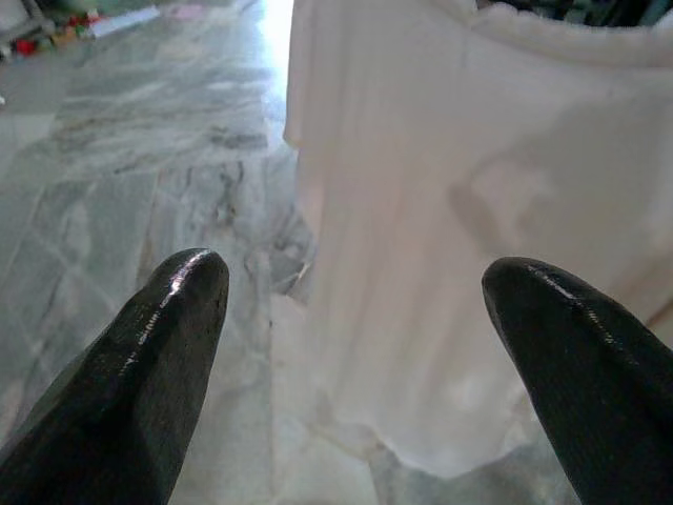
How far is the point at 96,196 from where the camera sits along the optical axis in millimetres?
1074

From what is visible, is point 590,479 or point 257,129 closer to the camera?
point 590,479

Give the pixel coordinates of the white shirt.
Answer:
(473, 242)

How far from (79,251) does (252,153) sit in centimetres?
49.8

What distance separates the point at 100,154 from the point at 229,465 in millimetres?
914

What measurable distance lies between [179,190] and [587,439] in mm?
1132

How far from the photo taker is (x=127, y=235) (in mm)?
1004

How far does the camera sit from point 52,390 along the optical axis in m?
0.06

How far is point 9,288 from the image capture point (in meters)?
0.92

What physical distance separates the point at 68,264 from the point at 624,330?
1.11 metres

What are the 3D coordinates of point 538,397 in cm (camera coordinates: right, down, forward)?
(3.9, 2.9, 8.3)

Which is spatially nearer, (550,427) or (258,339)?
(550,427)

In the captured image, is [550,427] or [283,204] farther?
[283,204]

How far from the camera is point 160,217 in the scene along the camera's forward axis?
1036 millimetres

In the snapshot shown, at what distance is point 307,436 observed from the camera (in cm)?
75.5

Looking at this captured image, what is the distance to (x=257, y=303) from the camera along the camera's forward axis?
90.4cm

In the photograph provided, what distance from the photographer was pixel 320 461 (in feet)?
2.40

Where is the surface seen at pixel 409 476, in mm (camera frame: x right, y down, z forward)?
(120, 391, 727)
